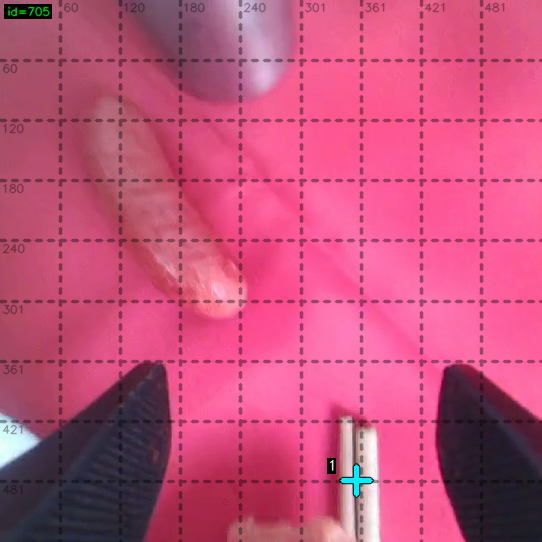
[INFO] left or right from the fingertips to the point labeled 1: Right
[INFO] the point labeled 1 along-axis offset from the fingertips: 4 cm
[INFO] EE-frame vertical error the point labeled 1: 6 cm down
